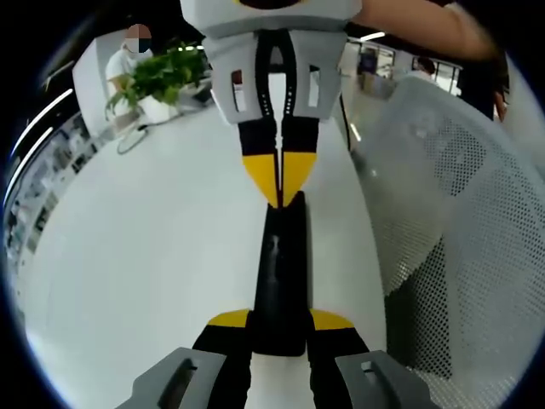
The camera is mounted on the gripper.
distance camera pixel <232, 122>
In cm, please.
10.5 cm

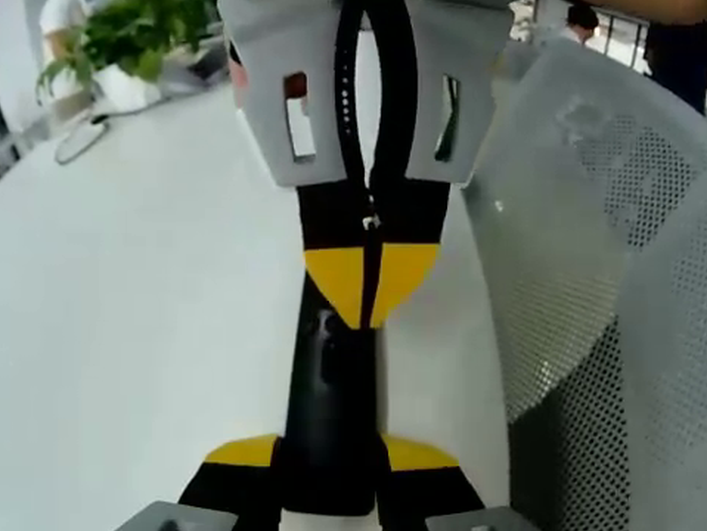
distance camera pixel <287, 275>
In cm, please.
19.5 cm

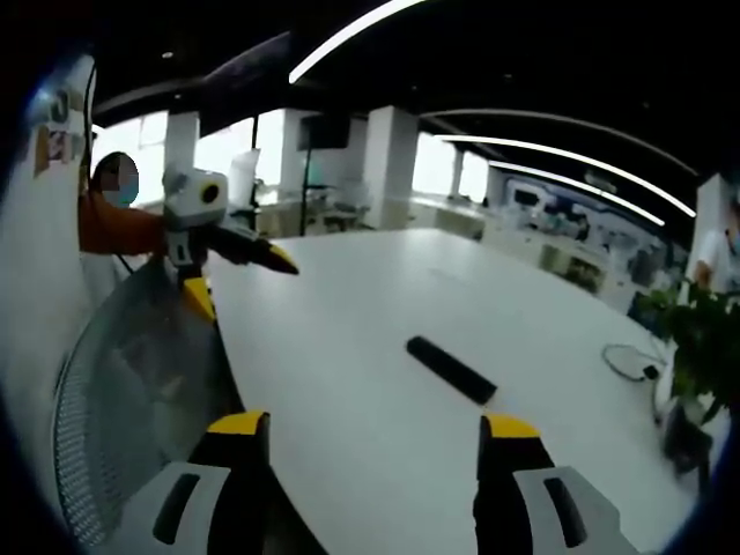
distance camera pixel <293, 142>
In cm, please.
312.4 cm

